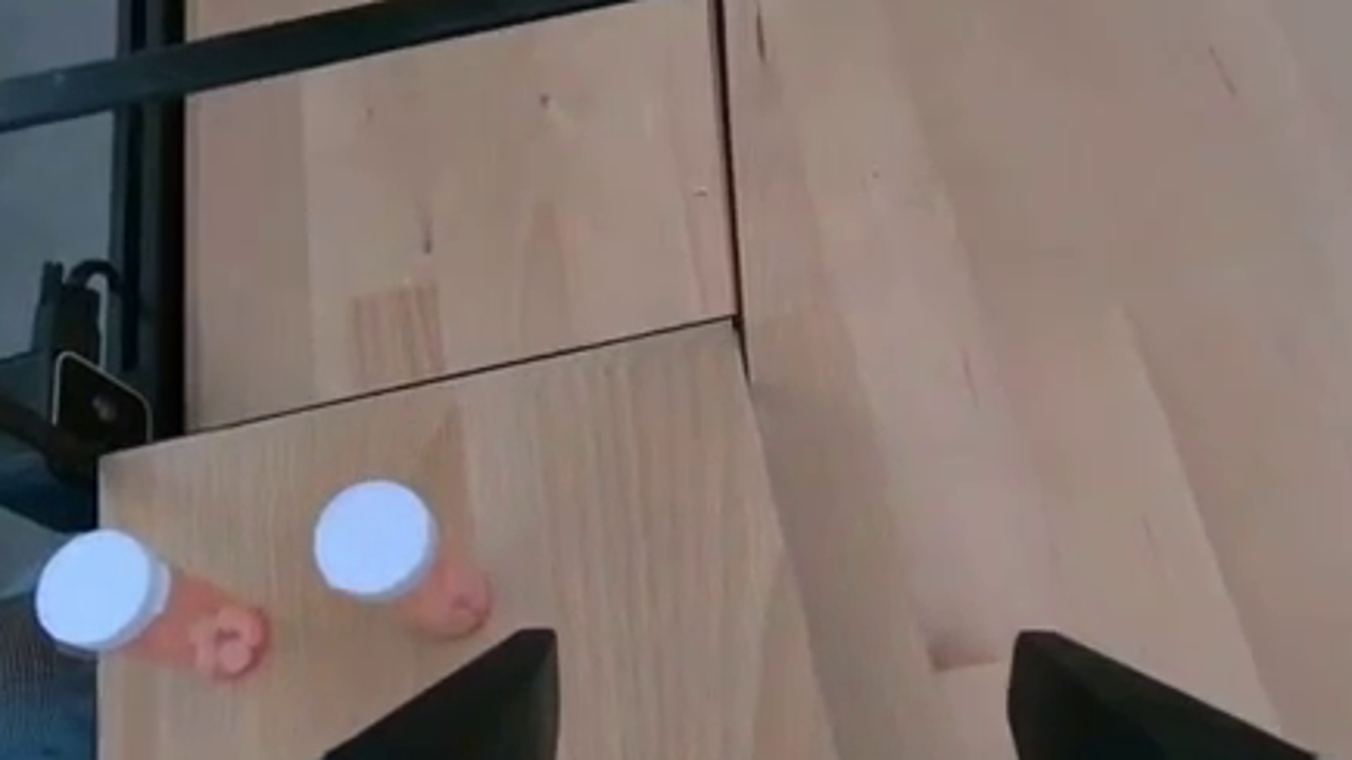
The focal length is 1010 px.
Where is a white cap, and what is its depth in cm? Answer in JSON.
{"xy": [107, 580], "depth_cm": 22.4}
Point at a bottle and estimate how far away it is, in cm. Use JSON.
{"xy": [384, 562], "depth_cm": 22.2}
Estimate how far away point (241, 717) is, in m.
0.273
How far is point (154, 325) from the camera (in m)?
0.368
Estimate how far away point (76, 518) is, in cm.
30.0
